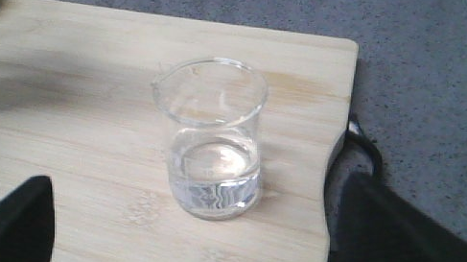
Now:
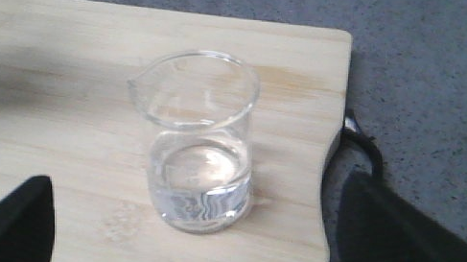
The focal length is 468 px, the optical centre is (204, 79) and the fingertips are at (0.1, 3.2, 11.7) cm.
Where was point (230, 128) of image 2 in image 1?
[242, 127]
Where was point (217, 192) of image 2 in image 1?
[229, 184]
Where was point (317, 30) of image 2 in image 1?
[325, 39]
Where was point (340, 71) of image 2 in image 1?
[346, 78]
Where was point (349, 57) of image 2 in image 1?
[355, 65]
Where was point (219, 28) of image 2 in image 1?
[232, 35]
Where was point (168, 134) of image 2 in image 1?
[187, 132]
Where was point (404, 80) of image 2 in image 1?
[407, 87]
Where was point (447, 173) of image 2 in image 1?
[443, 174]
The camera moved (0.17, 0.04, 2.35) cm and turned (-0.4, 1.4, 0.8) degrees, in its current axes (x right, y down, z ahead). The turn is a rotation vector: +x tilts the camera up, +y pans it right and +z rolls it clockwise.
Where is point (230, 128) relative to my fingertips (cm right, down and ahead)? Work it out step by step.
In image 1: (242, 127)
Lens distortion: small
Without the rotation = (242, 127) rotated by (0.4, -1.4, -0.8) degrees = (231, 123)
Shift in y = 123 − 128 = -5 px, too small to triangulate
Estimated depth ≈ 17.2 cm
Right of the camera = (x − centre x) × depth / focal length = (230 − 204) × 17.2 / 468 = 1.0 cm
Down from the camera = (y − centre y) × depth / focal length = (128 − 79) × 17.2 / 468 = 1.8 cm
Offset = (right, down, depth) − fingertips = (1.0, 1.8, 17.2) − (0.1, 3.2, 11.7) = (0.9, -1.4, 5.5) cm
Between the fingers? no
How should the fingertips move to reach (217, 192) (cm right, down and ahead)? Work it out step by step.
In image 1: (229, 184)
Lens distortion: small
Without the rotation = (229, 184) rotated by (0.4, -1.4, -0.8) degrees = (219, 180)
Shift in y = 180 − 192 = -12 px
Pixels from centre = 180 − 79 = 101 px
Depth = (focal length × move down − pixels from centre × move ahead) / shift = (468 × 0.04 − 101 × 2.35) / (-12) = (18.72 − 237.35) / (-12) = -218.63 / (-12) = 18.2 cm
Right of the camera = (x − centre x) × depth / focal length = (217 − 204) × 18.2 / 468 = 0.5 cm
Down from the camera = (y − centre y) × depth / focal length = (192 − 79) × 18.2 / 468 = 4.4 cm
Offset = (right, down, depth) − fingertips = (0.5, 4.4, 18.2) − (0.1, 3.2, 11.7) = (0.4, 1.2, 6.5) cm
Between the fingers? no
